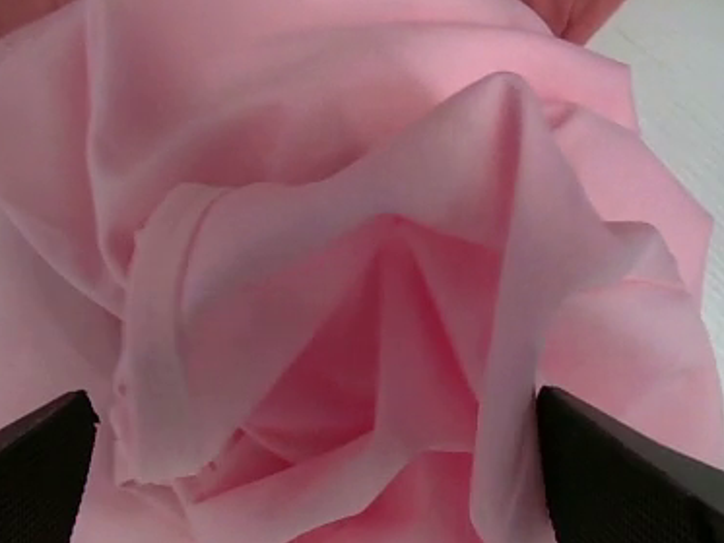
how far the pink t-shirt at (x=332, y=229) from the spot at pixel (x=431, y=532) 7.7 centimeters
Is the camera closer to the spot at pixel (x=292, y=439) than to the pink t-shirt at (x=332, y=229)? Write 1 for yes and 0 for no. 0
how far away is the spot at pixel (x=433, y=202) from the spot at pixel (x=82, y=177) 13.3 centimeters
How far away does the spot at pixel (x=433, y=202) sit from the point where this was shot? 14.5 centimeters
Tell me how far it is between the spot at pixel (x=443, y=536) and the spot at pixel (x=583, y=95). 13.2 centimeters
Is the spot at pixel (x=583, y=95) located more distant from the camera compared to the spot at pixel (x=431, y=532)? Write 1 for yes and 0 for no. 1
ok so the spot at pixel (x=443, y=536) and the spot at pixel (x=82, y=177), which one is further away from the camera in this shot the spot at pixel (x=82, y=177)
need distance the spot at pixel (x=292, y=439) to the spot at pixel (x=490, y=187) 8.2 centimeters
